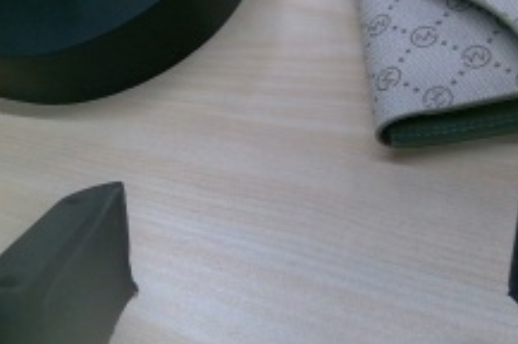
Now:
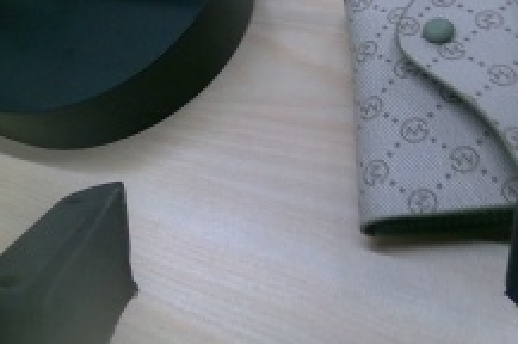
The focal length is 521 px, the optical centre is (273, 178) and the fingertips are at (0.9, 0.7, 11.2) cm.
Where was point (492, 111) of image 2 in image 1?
[501, 6]
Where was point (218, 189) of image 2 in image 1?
[226, 123]
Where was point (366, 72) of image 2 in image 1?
out of view
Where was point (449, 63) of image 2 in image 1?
out of view
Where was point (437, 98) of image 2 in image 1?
[444, 8]
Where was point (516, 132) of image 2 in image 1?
out of view
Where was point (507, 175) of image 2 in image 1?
out of view
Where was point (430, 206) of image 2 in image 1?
[446, 101]
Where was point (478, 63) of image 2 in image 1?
out of view
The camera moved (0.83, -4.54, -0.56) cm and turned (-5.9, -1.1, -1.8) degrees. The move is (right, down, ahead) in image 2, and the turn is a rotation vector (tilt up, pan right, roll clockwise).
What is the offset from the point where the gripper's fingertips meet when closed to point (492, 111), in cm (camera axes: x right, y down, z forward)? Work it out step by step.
In image 1: (501, 6)
Lens distortion: small
With the camera's turn undone = (501, 6) rotated by (5.9, 1.1, 1.8) degrees = (529, -50)
Disparity in y = -50 − 111 = -161 px
Pixels from centre = -50 − 178 = -228 px
Depth = (focal length × move down − pixels from centre × move ahead) ÷ disparity = (521 × (-4.54) − (-228) × (-0.56)) ÷ (-161) = (-2365.34 − 127.68) ÷ (-161) = -2493.02 ÷ (-161) = 15.5 cm
Right of the camera = (x − centre x) × depth ÷ focal length = (492 − 273) × 15.5 ÷ 521 = 6.5 cm
Down from the camera = (y − centre y) × depth ÷ focal length = (111 − 178) × 15.5 ÷ 521 = -2.0 cm
From the fingertips = (right, down, depth) − fingertips = (6.5, -2.0, 15.5) − (0.9, 0.7, 11.2) = (5.6, -2.7, 4.3) cm
Would closing now pinch that exact spot? no
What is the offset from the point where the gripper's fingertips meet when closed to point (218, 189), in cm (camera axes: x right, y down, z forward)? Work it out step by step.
In image 1: (226, 123)
Lens distortion: small
With the camera's turn undone = (226, 123) rotated by (5.9, 1.1, 1.8) degrees = (238, 67)
Disparity in y = 67 − 189 = -122 px
Pixels from centre = 67 − 178 = -111 px
Depth = (focal length × move down − pixels from centre × move ahead) ÷ disparity = (521 × (-4.54) − (-111) × (-0.56)) ÷ (-122) = (-2365.34 − 62.16) ÷ (-122) = -2427.5 ÷ (-122) = 19.9 cm
Right of the camera = (x − centre x) × depth ÷ focal length = (218 − 273) × 19.9 ÷ 521 = -2.1 cm
Down from the camera = (y − centre y) × depth ÷ focal length = (189 − 178) × 19.9 ÷ 521 = 0.4 cm
From the fingertips = (right, down, depth) − fingertips = (-2.1, 0.4, 19.9) − (0.9, 0.7, 11.2) = (-3.0, -0.3, 8.7) cm
Would closing now pinch that exact spot? no
